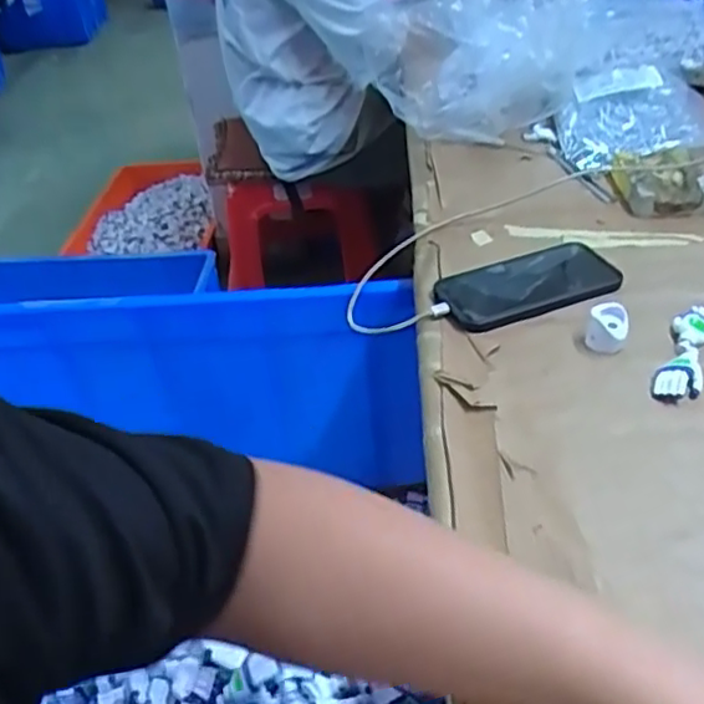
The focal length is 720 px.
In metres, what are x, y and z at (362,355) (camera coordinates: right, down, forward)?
(0.012, 0.004, 0.820)

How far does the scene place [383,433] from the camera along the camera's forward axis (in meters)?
0.874

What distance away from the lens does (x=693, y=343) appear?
22.79 inches

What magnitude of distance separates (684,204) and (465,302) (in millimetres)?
281

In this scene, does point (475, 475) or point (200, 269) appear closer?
point (475, 475)

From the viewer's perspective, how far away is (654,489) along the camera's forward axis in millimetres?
481

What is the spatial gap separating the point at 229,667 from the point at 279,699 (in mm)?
45

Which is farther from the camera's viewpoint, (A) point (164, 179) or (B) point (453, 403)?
(A) point (164, 179)

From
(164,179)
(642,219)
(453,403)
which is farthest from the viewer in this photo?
(164,179)

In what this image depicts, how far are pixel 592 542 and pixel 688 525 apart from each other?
0.203 feet

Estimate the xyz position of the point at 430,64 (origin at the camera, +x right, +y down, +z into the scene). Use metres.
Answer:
(0.111, -0.404, 1.009)

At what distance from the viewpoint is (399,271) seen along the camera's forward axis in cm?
76.8

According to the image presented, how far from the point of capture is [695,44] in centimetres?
90.8

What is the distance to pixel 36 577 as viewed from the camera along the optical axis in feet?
0.790

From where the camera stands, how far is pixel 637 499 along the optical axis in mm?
476

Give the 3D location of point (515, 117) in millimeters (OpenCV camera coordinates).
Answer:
(200, -287, 880)

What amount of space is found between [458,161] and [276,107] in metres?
0.580

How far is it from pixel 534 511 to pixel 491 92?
1.886ft

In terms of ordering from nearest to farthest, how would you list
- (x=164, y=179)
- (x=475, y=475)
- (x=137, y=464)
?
(x=137, y=464)
(x=475, y=475)
(x=164, y=179)

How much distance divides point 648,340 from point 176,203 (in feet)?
6.125

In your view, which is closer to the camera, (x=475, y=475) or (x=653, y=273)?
(x=475, y=475)

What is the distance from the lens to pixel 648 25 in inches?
36.39

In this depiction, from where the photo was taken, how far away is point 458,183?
2.775 feet
